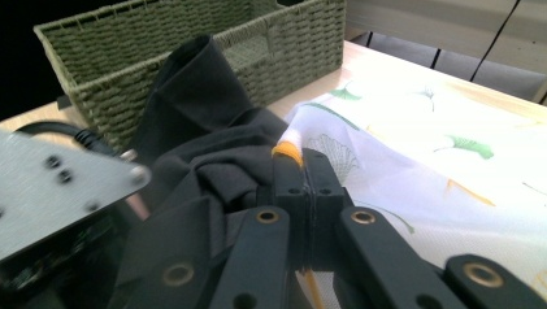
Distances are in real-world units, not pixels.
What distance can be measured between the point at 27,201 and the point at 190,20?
1.680 feet

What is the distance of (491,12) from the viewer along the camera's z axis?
3.542ft

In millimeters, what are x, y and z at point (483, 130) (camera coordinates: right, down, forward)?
(251, -29, 336)

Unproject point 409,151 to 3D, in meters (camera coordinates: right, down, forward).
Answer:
(0.156, -0.004, 0.323)

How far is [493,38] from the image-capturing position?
43.85 inches

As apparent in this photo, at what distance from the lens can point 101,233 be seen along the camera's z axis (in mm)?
145

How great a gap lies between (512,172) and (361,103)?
187 mm

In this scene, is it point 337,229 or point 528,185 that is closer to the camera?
point 337,229

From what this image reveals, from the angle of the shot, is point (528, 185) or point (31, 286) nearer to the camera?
point (31, 286)

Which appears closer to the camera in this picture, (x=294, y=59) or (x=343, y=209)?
(x=343, y=209)

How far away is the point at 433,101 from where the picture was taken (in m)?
0.385

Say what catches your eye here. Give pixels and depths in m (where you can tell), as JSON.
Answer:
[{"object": "garment", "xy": [192, 109]}, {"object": "white cloth", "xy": [420, 148], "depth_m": 0.324}]

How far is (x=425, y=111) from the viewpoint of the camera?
372mm

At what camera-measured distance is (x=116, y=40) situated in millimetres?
473

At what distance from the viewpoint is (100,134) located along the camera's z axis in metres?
0.286

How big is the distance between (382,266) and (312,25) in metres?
0.394

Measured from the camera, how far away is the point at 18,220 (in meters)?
0.098

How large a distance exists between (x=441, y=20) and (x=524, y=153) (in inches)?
46.56
